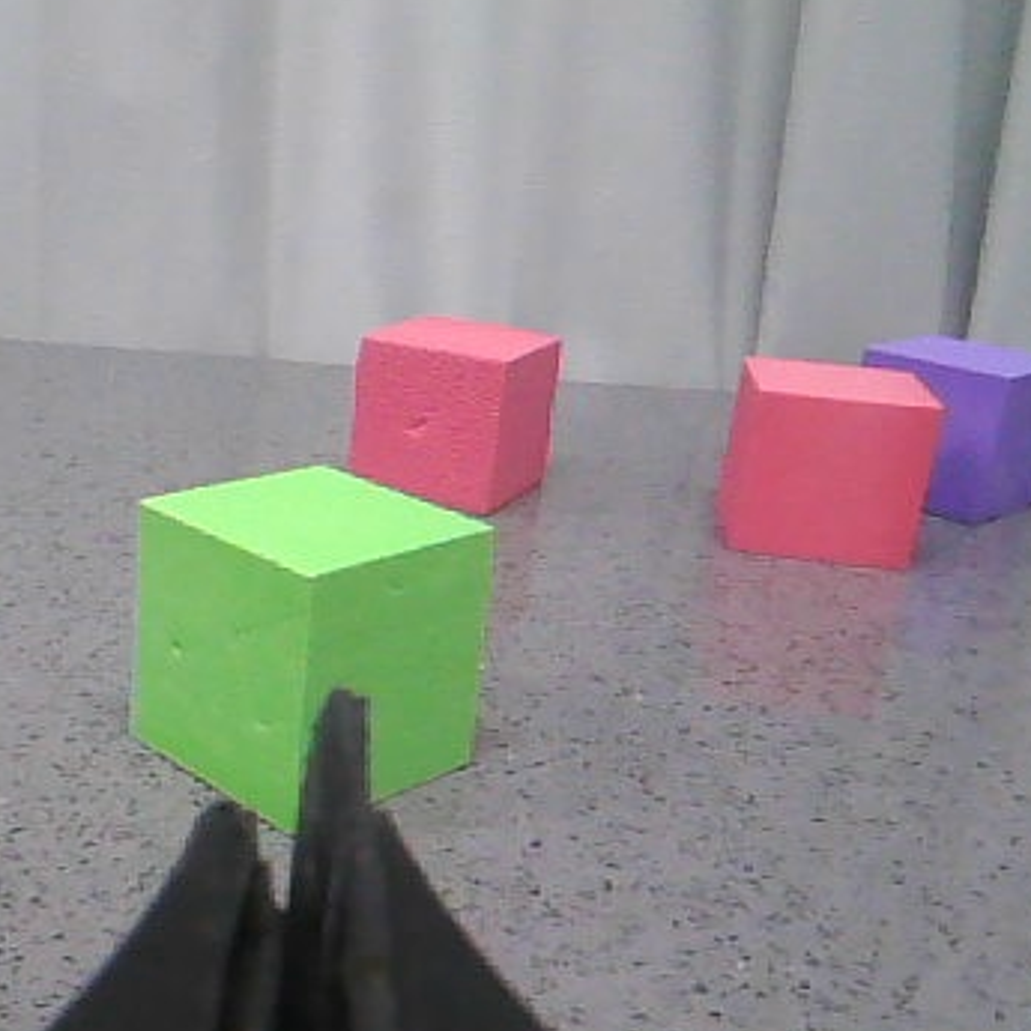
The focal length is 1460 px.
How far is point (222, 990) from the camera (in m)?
0.090
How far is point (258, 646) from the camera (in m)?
0.317
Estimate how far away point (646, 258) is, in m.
0.769
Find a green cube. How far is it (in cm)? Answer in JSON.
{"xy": [303, 584], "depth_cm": 30.3}
